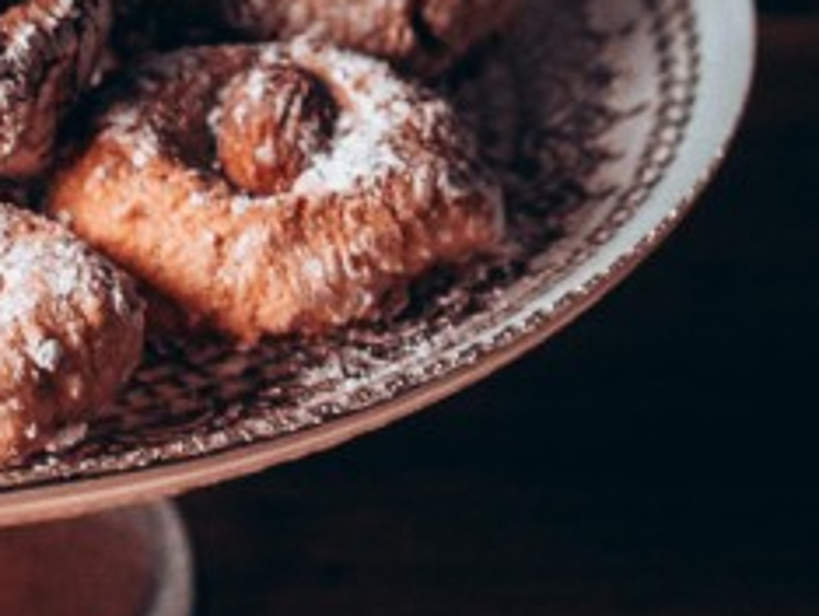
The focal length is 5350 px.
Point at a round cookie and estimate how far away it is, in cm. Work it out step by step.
Position in the image: (274, 187)
Endpoints: (54, 180), (498, 197)
Span in pixels = √((498 - 54)² + (197 - 180)²) = 444 px
Real span ≈ 4.9 cm
Depth = focal length × real span / span in pixels = 5350 × 4.9 / 444 = 59.0 cm
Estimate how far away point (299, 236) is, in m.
0.58
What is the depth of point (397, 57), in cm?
61.9
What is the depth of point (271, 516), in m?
0.67
